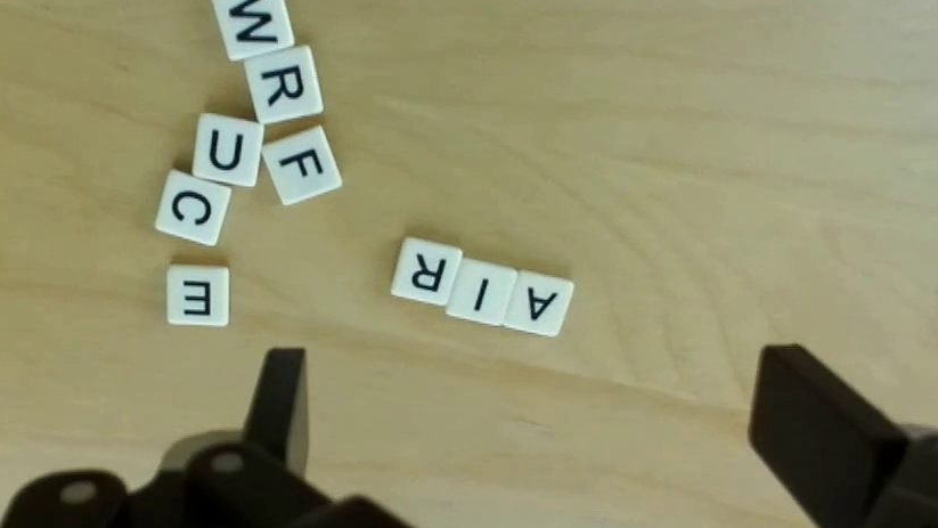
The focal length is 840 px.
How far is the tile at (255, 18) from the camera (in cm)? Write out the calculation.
Physical span ≈ 1.9 cm
Opposite edges: (218, 28), (286, 10)
Span in the image = sqrt((286 - 218)^2 + (28 - 10)^2) = 70 px
Depth = focal length * physical span / span in the image = 840 * 1.9 / 70 = 22.8 cm
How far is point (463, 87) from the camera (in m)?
0.242
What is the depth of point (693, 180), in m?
0.255
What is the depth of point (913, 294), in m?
0.270
